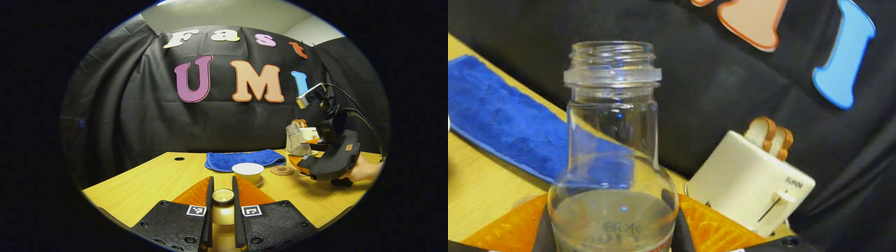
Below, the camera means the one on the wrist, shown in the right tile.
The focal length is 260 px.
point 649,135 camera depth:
10.4 cm
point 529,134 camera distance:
28.2 cm
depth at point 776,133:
39.4 cm
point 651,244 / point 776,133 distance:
35.0 cm
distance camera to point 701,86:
46.1 cm
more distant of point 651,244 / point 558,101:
point 558,101
